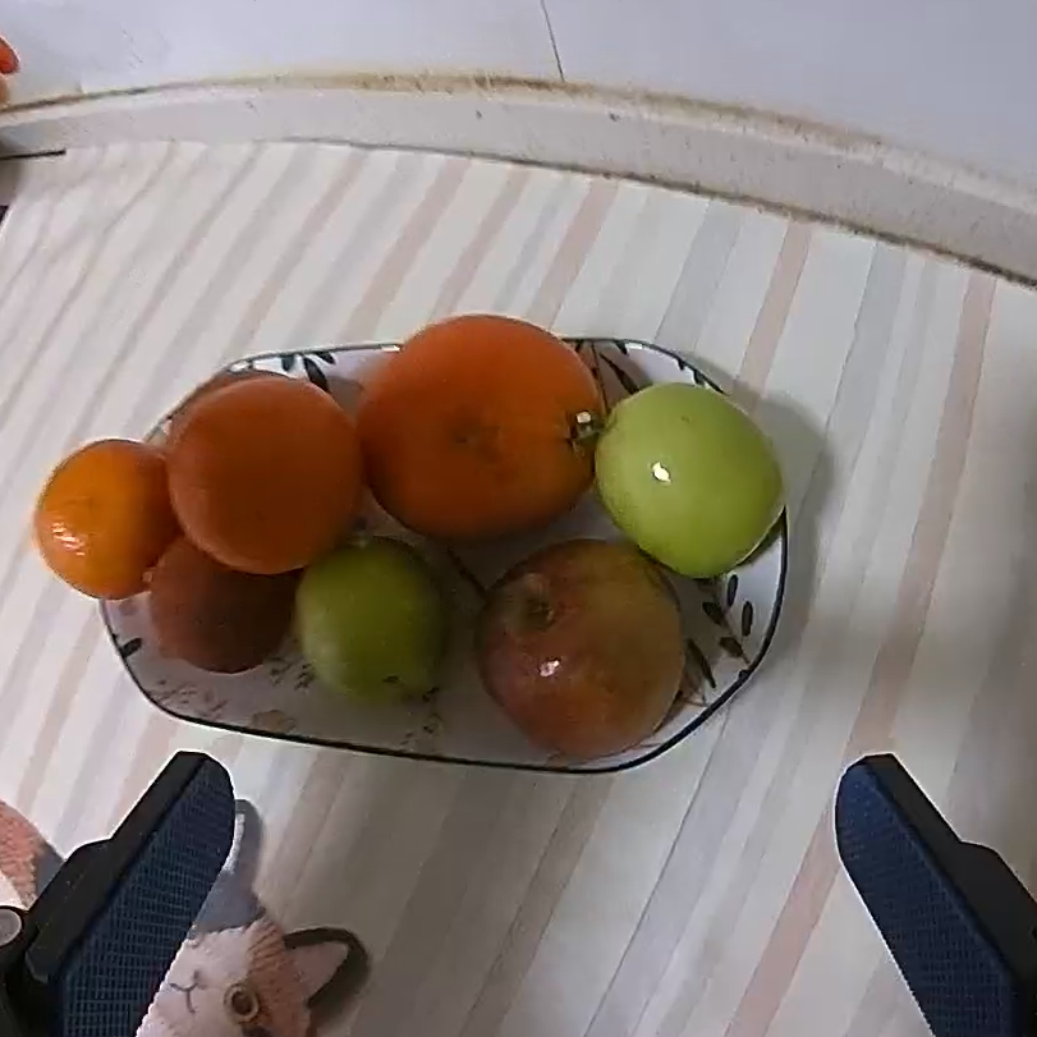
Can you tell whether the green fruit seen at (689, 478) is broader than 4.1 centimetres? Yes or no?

Yes.

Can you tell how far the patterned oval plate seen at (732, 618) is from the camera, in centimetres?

Approx. 25.7 centimetres.

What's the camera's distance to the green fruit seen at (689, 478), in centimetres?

Approx. 22.5 centimetres.

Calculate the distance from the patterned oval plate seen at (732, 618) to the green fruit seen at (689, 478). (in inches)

Approx. 2.3 inches.

